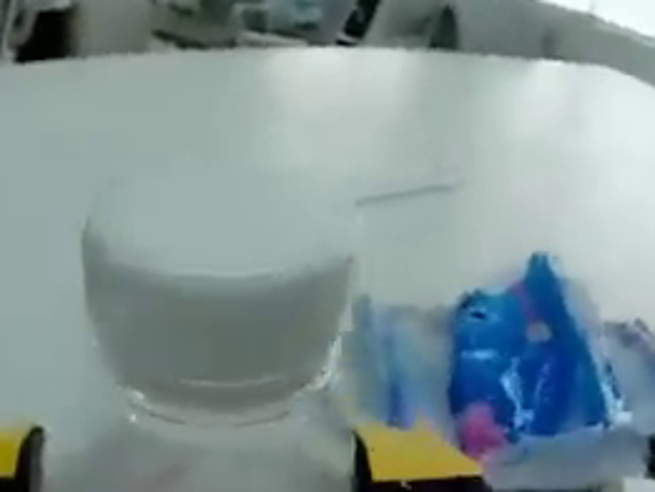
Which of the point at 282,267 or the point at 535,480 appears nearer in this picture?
the point at 282,267

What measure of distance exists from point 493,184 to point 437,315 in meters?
0.283

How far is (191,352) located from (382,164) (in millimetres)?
526

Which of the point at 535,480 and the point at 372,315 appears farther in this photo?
the point at 372,315

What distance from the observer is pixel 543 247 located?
45.6 centimetres

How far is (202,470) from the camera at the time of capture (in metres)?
0.071

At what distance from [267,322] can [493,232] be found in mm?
438

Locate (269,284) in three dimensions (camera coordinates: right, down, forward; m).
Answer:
(-0.007, 0.004, 0.061)

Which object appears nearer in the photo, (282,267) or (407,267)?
(282,267)

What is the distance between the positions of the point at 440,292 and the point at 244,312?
32.5 cm

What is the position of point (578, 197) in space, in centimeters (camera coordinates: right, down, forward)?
(30.4, -5.1, 58.2)

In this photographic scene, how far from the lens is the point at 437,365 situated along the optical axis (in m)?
0.293

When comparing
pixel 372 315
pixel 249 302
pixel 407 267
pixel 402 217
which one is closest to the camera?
pixel 249 302

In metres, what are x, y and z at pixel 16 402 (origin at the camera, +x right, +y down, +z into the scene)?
(-0.149, 0.082, 0.223)

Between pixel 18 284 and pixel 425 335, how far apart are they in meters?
0.260

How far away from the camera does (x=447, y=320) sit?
0.334 meters

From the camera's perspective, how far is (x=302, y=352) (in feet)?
0.226

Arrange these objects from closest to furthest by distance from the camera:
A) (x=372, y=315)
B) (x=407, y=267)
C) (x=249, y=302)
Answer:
(x=249, y=302), (x=372, y=315), (x=407, y=267)

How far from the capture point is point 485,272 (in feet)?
1.330

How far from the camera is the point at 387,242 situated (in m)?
0.425

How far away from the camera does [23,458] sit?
3.18 inches

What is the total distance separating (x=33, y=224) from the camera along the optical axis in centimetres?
36.7

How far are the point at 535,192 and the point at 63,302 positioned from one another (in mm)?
495
